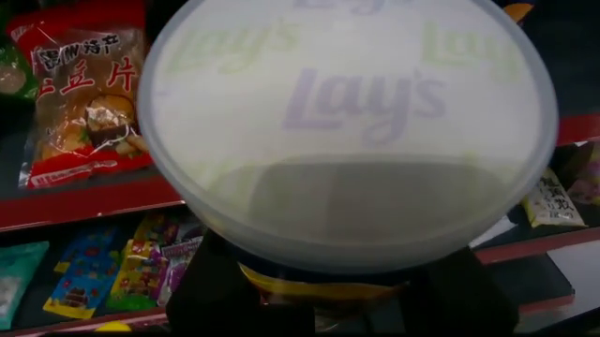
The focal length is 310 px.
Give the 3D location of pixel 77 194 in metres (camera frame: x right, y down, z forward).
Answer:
(-0.276, 0.026, 0.377)

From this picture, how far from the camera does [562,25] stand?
0.577m

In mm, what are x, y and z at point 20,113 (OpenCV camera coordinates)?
(-457, -98, 496)

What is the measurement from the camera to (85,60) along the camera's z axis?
0.401m

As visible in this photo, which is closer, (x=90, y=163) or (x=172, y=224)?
(x=90, y=163)

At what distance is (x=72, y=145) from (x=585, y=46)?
32.18 inches

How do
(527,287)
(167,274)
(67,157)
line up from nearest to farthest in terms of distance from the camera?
1. (67,157)
2. (167,274)
3. (527,287)

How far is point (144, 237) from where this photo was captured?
779 millimetres

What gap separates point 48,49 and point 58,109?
9.4 cm

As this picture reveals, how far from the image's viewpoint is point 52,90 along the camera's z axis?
1.286 ft

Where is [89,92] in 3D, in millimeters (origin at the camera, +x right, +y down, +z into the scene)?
(-265, -102, 382)

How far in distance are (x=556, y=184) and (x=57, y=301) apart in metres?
1.294

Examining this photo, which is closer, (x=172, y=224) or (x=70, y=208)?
(x=70, y=208)

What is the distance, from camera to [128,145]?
37.5 cm

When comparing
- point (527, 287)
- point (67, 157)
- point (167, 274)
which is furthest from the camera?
point (527, 287)

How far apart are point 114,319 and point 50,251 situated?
0.978 feet

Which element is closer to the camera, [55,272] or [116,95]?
[116,95]

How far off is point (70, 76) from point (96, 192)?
157mm

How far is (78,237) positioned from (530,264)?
1444 millimetres

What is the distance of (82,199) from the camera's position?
37.8 centimetres

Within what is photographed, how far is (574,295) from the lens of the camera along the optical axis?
1.064 metres

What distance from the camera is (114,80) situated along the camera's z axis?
391mm

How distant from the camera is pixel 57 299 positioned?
69.2cm
